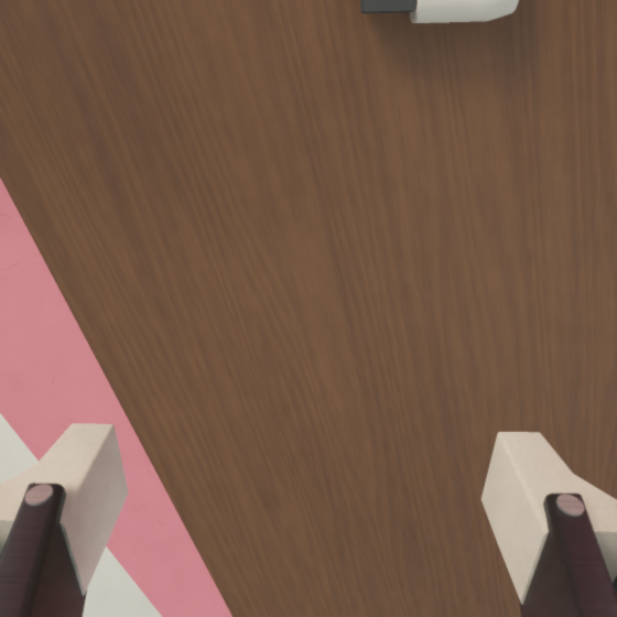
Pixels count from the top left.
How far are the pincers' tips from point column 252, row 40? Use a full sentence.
Measured at the fingertips, my distance to point column 252, row 40 is 128 mm.

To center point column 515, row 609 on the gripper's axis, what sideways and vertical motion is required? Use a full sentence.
Relative to where the gripper currently aims, point column 515, row 609 lies 116 mm right and 193 mm down.

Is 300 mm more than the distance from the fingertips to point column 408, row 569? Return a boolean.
True

